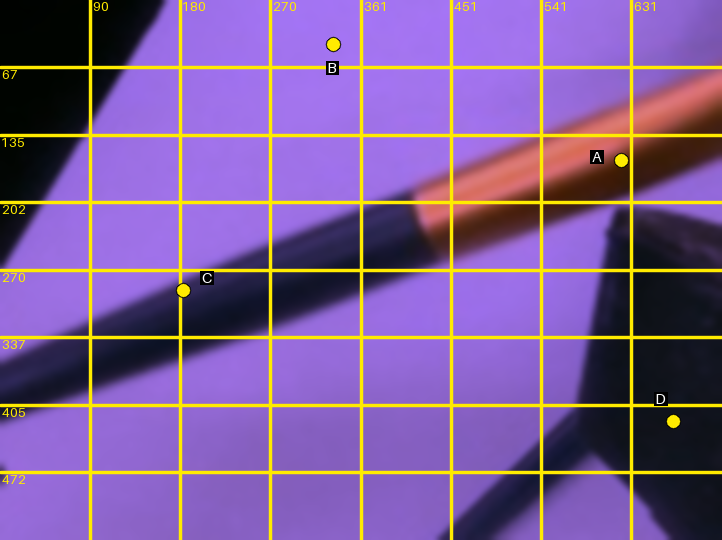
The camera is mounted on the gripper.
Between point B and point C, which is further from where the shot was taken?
Point B
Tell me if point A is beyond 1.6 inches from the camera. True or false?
True
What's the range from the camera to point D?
~3.6 inches
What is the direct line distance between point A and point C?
~1.7 inches
